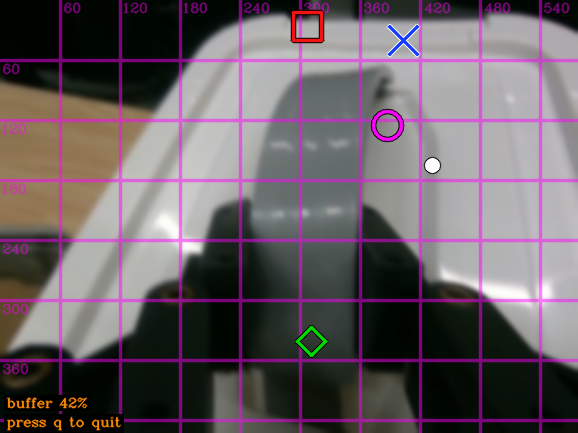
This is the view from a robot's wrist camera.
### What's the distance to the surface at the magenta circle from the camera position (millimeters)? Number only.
183

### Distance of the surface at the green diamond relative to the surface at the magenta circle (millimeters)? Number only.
124

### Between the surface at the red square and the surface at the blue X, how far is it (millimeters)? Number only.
52

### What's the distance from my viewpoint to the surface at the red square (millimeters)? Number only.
220

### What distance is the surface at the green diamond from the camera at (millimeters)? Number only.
87

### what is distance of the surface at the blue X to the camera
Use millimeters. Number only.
211

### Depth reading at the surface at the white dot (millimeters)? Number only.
167

